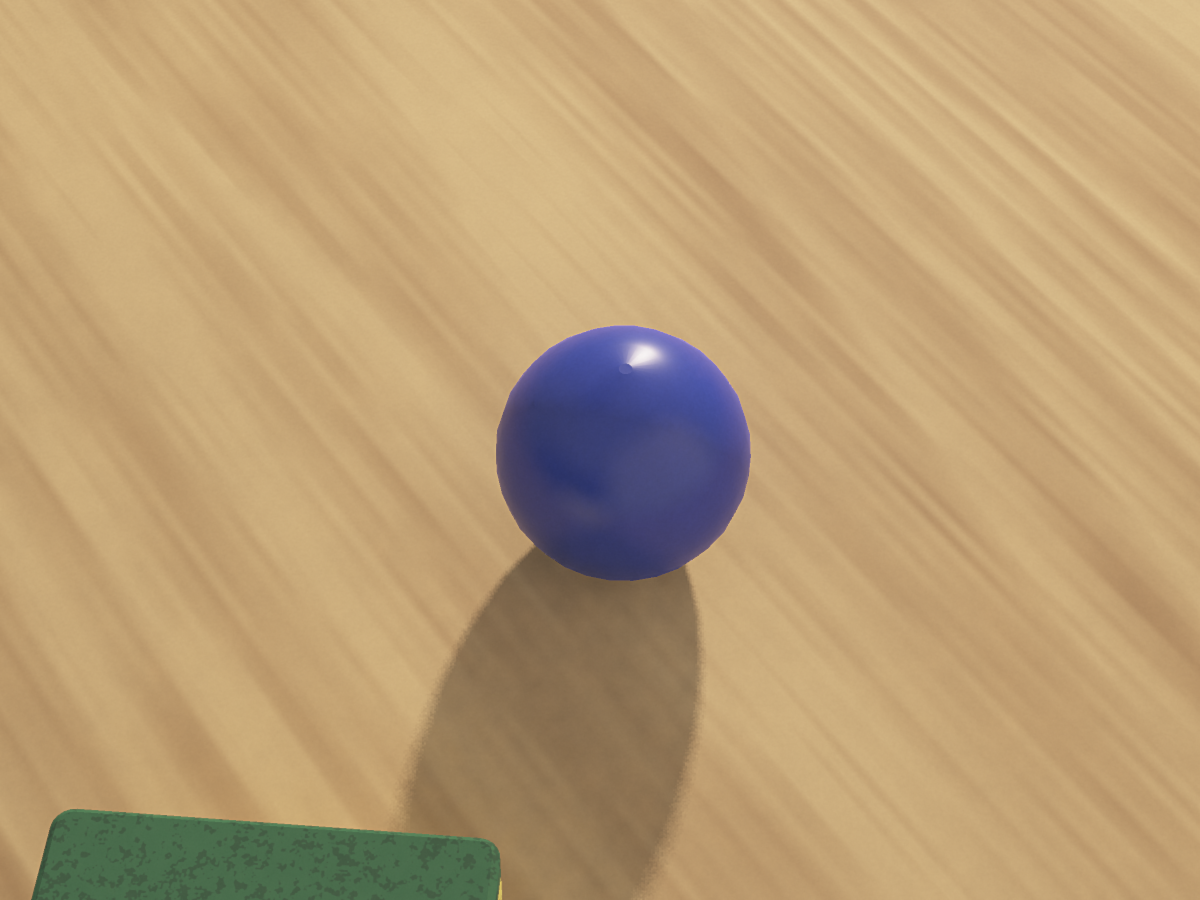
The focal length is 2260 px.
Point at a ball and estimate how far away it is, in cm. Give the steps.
Location: (623, 453)
Edges: (496, 453), (750, 453)
Span in pixels = 750 - 496 = 254 px
Real span ~ 3.9 cm
Depth = focal length * real span / span in pixels = 2260 * 3.9 / 254 = 34.7 cm
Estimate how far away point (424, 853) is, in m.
0.291
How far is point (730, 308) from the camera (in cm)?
40.0
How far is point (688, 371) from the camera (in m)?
0.341
